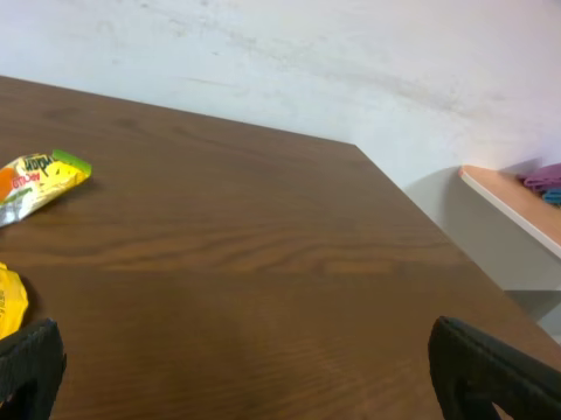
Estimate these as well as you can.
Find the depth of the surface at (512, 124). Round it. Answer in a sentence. The depth is 35 inches.
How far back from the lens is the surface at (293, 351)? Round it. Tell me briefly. Looks like 12 inches.
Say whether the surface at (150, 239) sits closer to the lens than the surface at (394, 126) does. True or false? True
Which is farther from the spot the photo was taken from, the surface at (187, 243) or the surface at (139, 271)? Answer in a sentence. The surface at (187, 243) is deeper.
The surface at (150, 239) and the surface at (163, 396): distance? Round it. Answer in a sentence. It's about 6 inches.
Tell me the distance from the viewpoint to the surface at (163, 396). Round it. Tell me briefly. 9 inches or so.
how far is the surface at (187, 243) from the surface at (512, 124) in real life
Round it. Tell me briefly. Approximately 33 inches.
